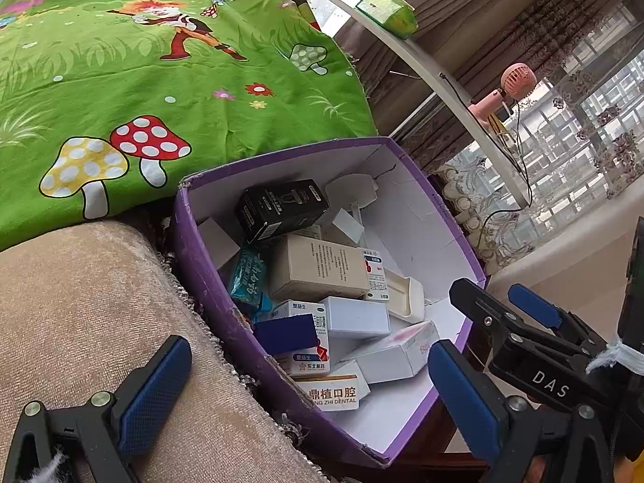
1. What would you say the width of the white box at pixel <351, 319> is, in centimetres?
approximately 4.1 centimeters
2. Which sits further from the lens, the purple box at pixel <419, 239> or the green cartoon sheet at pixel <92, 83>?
the purple box
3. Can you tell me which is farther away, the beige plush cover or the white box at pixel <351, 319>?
the white box
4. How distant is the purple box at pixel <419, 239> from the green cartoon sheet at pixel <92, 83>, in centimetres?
approximately 43.8 centimeters
